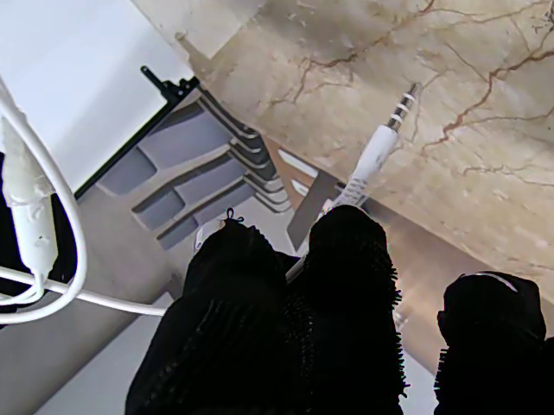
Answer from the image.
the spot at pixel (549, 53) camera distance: 0.199 meters.
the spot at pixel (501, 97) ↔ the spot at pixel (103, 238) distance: 0.844 meters.
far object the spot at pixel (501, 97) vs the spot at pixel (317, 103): The spot at pixel (317, 103).
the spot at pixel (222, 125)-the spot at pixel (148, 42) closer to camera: The spot at pixel (222, 125).
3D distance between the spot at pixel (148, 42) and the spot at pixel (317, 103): 1.178 meters.
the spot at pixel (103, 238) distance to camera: 0.959 meters.
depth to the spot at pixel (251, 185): 0.887 meters.
